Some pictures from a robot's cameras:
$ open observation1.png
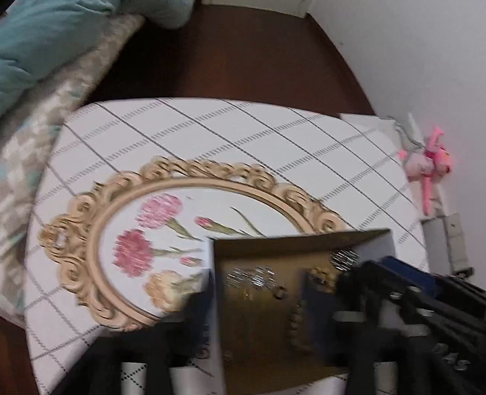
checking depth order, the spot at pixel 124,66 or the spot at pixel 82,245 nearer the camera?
spot at pixel 82,245
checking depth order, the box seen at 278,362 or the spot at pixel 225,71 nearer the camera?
box seen at 278,362
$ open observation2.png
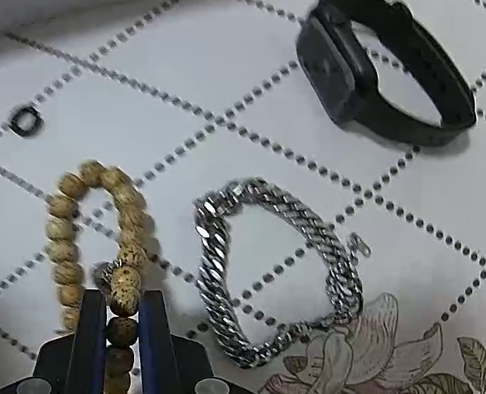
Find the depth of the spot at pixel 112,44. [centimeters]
17.2
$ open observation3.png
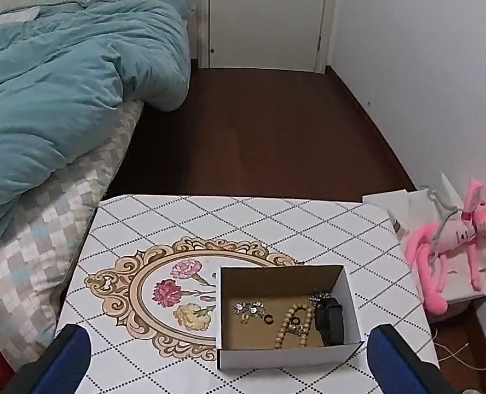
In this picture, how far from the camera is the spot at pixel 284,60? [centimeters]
231.0
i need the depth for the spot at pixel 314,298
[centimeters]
46.8
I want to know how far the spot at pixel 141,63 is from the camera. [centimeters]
84.6
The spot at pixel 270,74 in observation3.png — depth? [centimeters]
229.9
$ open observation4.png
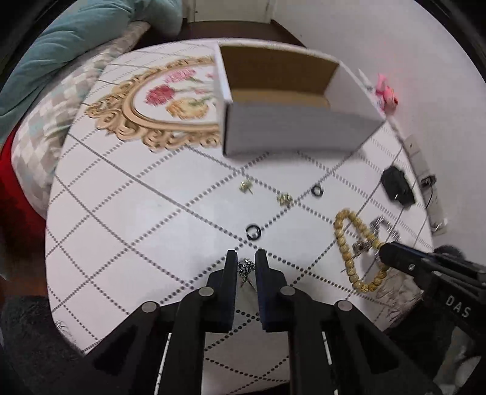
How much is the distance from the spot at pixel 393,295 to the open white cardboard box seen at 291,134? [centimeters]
22.7
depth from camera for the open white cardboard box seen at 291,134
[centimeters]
16.4
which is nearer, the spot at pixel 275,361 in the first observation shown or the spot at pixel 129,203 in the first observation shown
spot at pixel 275,361 in the first observation shown
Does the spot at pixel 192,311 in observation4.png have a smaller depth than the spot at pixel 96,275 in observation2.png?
Yes
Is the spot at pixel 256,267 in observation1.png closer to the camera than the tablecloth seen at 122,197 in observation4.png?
No
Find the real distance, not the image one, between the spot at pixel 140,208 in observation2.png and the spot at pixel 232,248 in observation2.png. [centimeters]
3.6
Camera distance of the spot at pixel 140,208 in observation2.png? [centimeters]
15.4
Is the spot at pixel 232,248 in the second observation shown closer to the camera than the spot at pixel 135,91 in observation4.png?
Yes
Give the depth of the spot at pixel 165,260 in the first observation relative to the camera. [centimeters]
20.7
